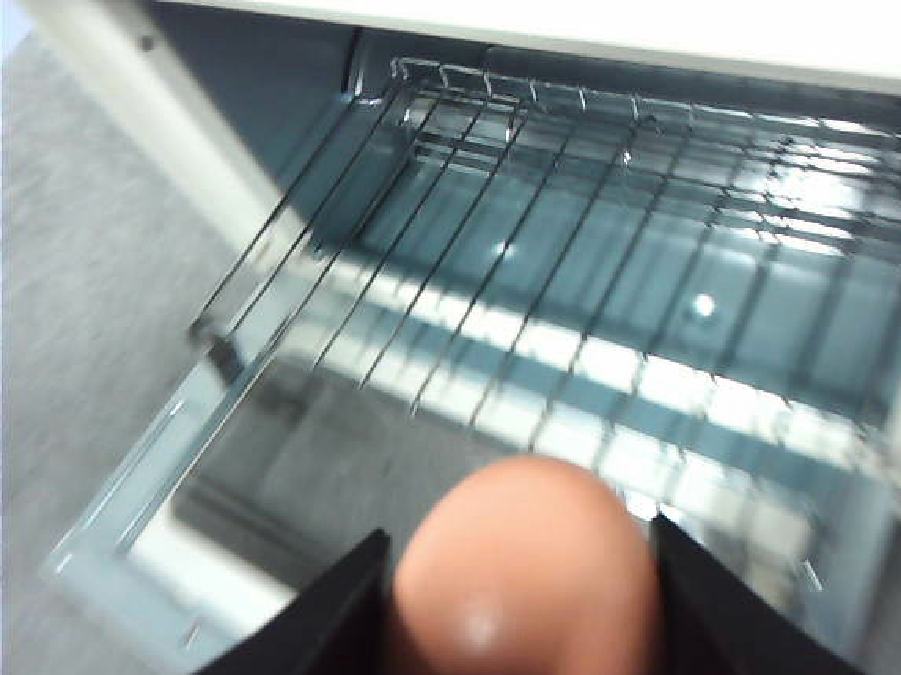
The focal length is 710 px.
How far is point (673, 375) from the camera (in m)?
0.24
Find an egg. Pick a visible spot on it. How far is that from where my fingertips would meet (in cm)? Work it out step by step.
Where the fingertips would meet: at (521, 545), depth ≈ 12.3 cm
Egg: at (522, 625), depth ≈ 9.3 cm
Ahead = object depth - fingertip depth = 9.3 - 12.3 = -3.0 cm
Right of the fingertips ≈ 0.0 cm
Down from the fingertips ≈ 0.3 cm
Total distance = √(ahead² + right² + down²) = √((-3.0)² + 0.0² + 0.3²) = 3.0 cm
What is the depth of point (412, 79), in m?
0.37
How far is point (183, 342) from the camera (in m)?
0.40
